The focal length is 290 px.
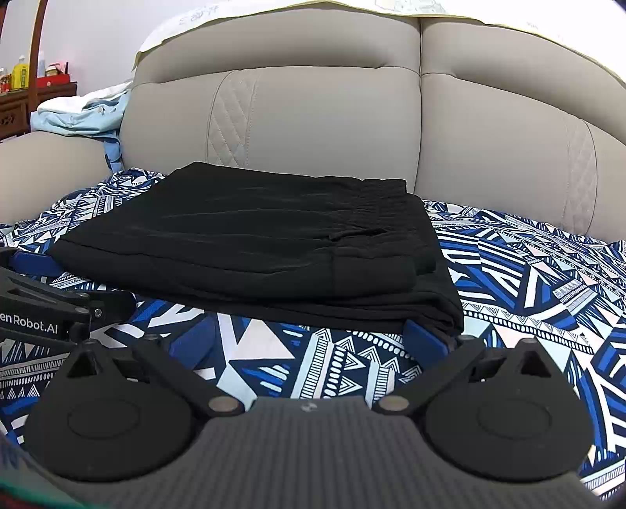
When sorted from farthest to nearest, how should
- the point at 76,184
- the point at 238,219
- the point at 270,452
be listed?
the point at 76,184 > the point at 238,219 > the point at 270,452

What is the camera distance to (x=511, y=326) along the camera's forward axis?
153 mm

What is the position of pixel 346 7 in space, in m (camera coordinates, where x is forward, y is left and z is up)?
(0.418, -0.069, 0.473)

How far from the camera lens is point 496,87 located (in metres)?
0.404

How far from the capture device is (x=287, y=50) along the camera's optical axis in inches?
18.19

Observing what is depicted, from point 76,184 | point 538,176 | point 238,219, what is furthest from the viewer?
point 76,184

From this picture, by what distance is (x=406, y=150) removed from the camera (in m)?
0.450

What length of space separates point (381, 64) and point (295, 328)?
0.507m

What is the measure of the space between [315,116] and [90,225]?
15.07 inches

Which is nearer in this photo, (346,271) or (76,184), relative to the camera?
(346,271)

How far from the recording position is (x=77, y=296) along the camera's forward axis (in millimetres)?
111

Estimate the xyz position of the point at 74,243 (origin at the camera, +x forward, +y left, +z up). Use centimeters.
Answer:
(18.2, 19.1, 0.8)

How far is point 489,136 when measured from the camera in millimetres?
406

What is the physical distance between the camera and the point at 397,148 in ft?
1.476

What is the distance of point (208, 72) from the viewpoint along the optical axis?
512 millimetres

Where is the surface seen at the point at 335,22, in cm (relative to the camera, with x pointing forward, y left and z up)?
(42.9, -4.7, 43.3)

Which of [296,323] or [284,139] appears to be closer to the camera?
[296,323]

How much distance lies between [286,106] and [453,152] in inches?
11.47

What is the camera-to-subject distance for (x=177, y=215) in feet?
0.750

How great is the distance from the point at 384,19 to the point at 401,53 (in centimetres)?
8.2

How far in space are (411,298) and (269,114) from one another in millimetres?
431

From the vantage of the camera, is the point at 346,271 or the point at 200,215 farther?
the point at 200,215

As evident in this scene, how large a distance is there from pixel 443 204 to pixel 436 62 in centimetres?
28.0
